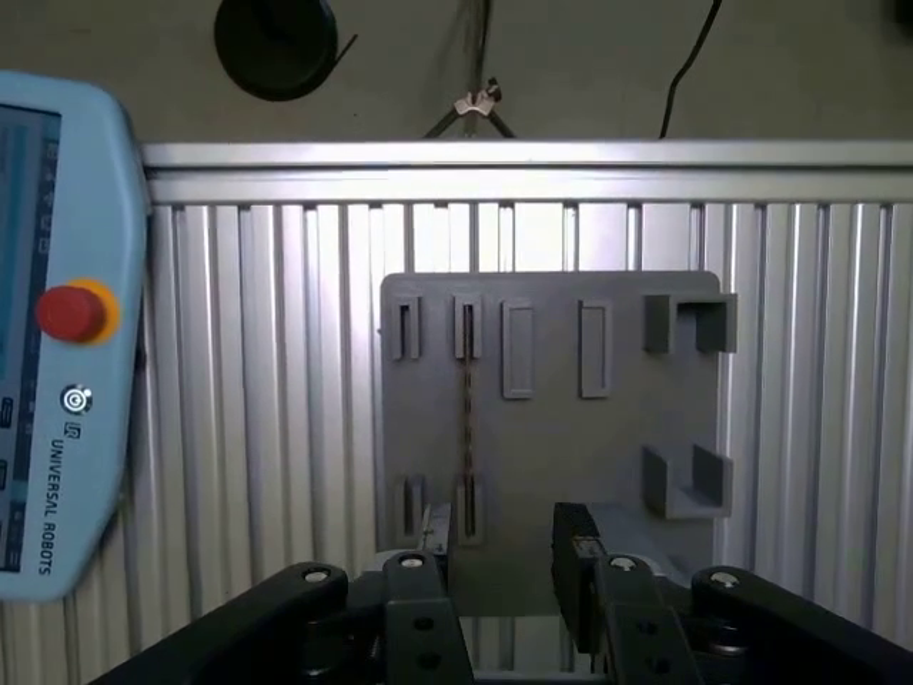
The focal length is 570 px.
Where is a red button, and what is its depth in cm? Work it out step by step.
Position in the image: (72, 313)
Edge pixels: (70, 287), (70, 341)
Apparent span = 341 - 287 = 54 px
Physical span ≈ 2.8 cm
Depth = focal length · physical span / apparent span = 570 · 2.8 / 54 = 29.6 cm
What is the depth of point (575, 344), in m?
0.34
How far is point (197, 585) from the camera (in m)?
0.36
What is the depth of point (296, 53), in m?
1.08
